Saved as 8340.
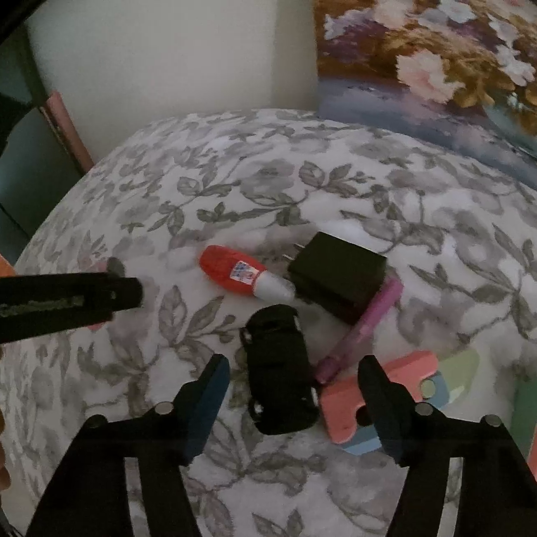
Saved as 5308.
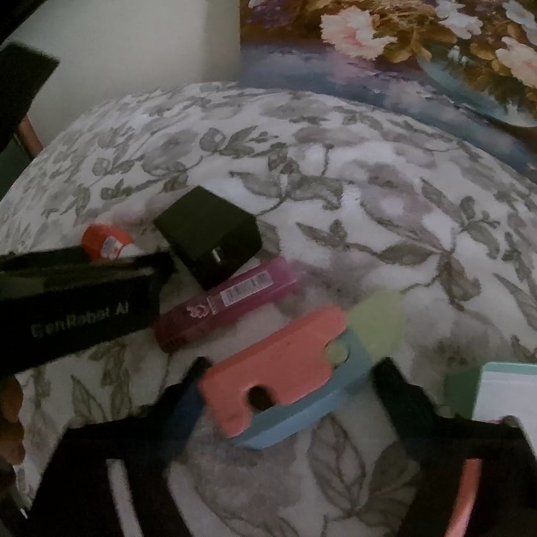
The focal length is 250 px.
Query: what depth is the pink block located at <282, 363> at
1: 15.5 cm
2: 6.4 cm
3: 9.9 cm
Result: 3: 9.9 cm
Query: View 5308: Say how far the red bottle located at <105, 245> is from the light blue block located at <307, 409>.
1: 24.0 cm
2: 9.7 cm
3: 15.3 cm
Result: 3: 15.3 cm
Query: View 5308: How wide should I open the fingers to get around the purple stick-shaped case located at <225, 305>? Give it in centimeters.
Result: 1.9 cm.
